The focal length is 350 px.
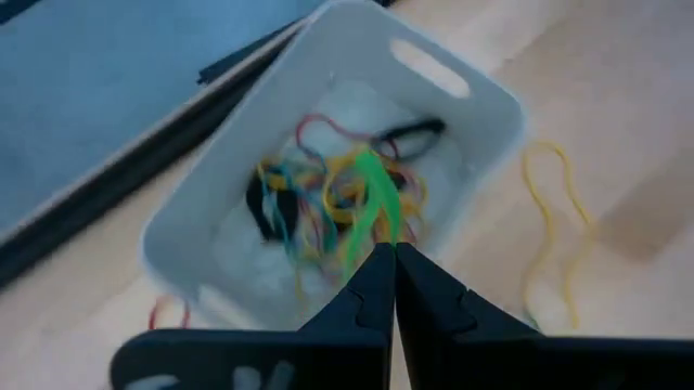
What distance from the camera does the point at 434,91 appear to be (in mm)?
236

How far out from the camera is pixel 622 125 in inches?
10.99

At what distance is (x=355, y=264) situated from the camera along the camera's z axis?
0.25 metres

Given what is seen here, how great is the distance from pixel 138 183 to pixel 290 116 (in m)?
0.12

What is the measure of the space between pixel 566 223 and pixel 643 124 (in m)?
0.11

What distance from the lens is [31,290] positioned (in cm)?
24.9

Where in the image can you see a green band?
(374,200)

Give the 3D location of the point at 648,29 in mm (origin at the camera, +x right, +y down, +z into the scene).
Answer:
(253, -143, 294)

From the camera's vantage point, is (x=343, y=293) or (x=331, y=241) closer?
(x=343, y=293)

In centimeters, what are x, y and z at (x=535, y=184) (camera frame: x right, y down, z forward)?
(14.3, -1.1, 26.9)

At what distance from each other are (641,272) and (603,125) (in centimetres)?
11.7

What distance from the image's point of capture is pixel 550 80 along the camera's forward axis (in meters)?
0.28

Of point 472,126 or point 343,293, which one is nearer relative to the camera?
point 343,293

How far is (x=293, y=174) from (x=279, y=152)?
0.077 ft

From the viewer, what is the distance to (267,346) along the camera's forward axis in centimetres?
3.5

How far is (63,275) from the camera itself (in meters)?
0.25

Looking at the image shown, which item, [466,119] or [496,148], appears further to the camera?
[466,119]

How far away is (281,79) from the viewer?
0.21 meters
